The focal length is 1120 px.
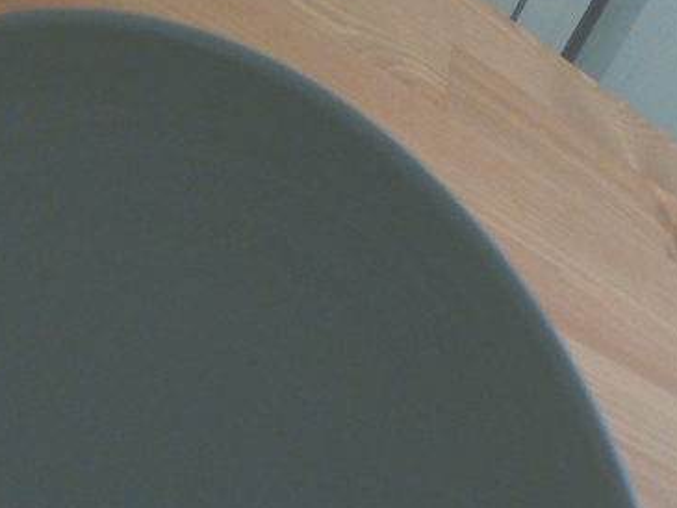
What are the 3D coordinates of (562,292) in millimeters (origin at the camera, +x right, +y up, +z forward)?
(108, -18, 535)

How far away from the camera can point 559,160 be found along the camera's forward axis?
571 mm

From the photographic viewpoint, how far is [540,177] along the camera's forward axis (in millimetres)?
557

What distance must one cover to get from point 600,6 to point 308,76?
29.3cm

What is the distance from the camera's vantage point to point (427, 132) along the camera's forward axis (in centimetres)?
51.6

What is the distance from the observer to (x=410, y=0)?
21.39 inches

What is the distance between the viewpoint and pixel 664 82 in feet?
3.384

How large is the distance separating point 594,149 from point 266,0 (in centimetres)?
21.0

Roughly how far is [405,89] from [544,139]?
9.3 centimetres

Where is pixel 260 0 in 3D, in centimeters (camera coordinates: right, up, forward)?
(-3.3, 10.9, 48.0)

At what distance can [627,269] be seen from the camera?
0.575 metres

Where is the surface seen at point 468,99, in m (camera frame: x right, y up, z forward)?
(0.063, 0.076, 0.543)

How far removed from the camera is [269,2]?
48.3 centimetres

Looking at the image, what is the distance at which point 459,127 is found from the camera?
1.744ft

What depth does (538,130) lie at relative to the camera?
1.871ft
